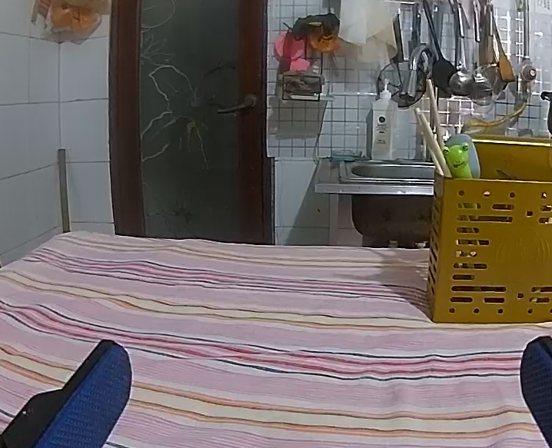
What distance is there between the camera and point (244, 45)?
1664 mm

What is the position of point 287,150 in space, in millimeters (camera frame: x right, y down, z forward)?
(42, -270, 1725)

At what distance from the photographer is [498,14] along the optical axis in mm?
1500

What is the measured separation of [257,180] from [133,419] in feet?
5.04

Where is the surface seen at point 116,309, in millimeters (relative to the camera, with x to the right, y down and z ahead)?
(-149, 79, 419)

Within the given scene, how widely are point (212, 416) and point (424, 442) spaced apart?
0.13 metres

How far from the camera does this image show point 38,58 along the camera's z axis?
63.05 inches

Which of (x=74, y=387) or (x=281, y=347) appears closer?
(x=74, y=387)

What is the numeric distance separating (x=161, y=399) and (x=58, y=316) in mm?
158

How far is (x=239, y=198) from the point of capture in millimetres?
1811

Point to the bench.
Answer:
[247, 353]

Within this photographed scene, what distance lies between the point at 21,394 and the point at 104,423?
23.8 cm

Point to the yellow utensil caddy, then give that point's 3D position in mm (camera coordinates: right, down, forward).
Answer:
(512, 251), at (204, 25, 375)

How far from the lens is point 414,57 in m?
1.46

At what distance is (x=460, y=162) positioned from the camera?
0.37m

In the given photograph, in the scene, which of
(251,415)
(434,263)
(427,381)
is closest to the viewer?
(251,415)

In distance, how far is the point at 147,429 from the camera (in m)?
0.26

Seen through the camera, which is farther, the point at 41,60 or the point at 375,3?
the point at 41,60

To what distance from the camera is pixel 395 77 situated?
154.5 cm
